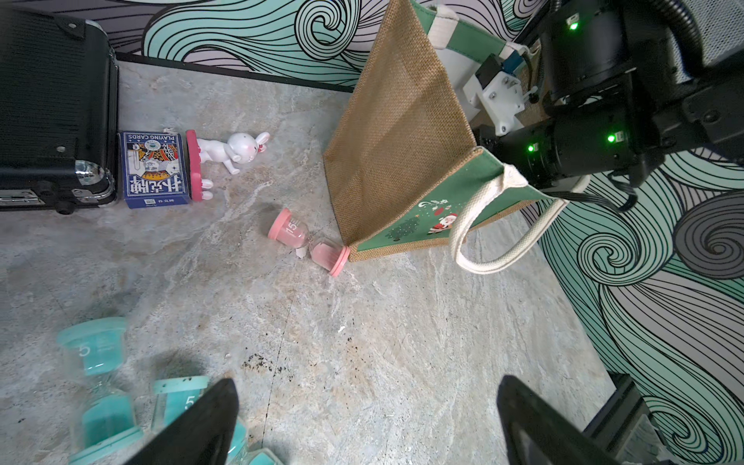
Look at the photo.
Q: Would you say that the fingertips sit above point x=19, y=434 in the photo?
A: Yes
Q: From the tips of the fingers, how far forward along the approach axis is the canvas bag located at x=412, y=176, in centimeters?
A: 20.0cm
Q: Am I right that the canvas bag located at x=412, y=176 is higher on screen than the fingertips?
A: Yes
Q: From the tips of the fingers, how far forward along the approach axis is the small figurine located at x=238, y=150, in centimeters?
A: 29.4cm
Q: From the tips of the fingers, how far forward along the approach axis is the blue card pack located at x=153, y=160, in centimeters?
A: 25.1cm
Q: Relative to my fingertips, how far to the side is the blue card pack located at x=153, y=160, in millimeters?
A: Left by 252mm
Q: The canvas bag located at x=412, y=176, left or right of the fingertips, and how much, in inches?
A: Right by 1.8in
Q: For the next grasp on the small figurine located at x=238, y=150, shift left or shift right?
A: Left
